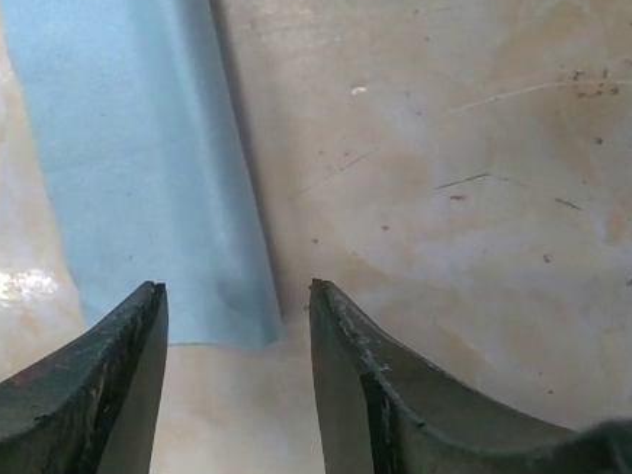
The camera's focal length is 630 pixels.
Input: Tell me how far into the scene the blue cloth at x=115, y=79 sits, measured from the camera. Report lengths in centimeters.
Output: approx. 16.2 centimeters
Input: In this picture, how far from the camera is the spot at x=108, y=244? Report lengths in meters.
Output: approx. 0.174 meters
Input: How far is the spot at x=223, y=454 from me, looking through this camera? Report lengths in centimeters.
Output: approx. 18.2 centimeters
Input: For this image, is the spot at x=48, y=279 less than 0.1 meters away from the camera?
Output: no
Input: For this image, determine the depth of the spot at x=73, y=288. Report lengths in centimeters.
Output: approx. 18.0 centimeters
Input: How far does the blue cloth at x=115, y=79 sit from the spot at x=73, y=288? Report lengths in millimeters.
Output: approx. 63 millimeters
